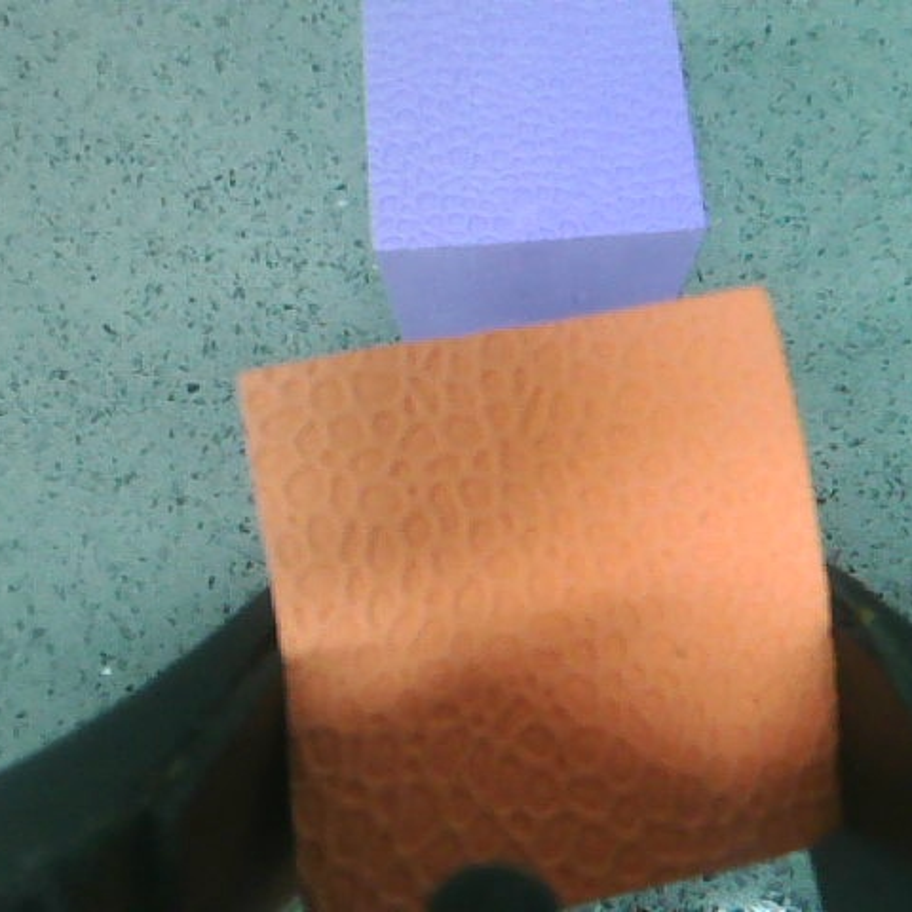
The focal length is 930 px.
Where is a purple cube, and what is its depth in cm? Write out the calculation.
Position in the image: (536, 198)
Opposite edges: (370, 171), (691, 145)
Apparent span = √((691 - 370)² + (171 - 145)²) = 322 px
Physical span ≈ 5.9 cm
Depth = focal length × physical span / apparent span = 930 × 5.9 / 322 = 17.0 cm
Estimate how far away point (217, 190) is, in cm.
23.2
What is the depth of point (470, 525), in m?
0.094
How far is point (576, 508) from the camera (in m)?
0.096
